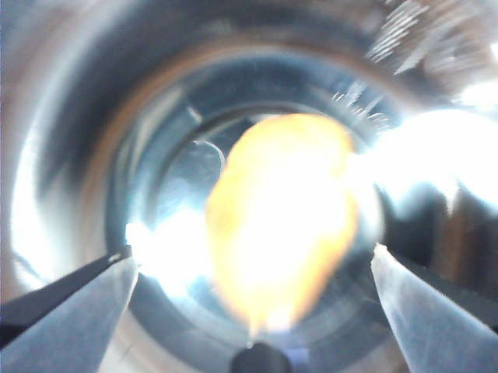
the potato near (280, 225) side-to-side offset from the fingertips: Right by 0.4in
Image up/down needed from the gripper's centerline for the potato near (280, 225): Up
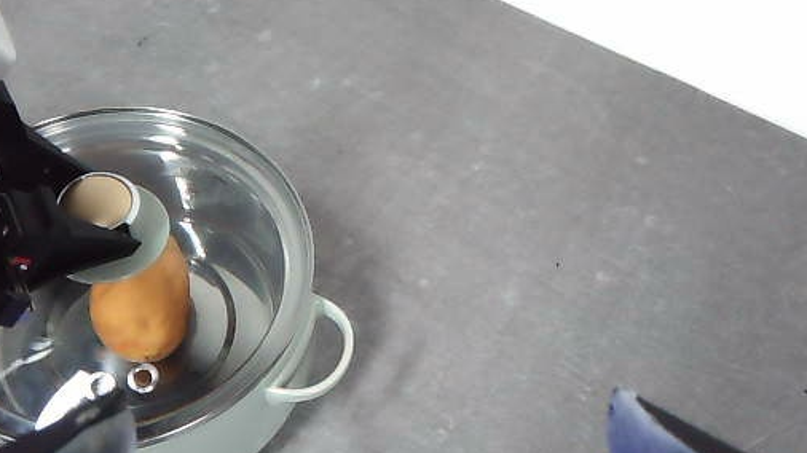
the orange-brown potato near (141, 305) side-to-side offset from the fingertips: Left by 5.7in
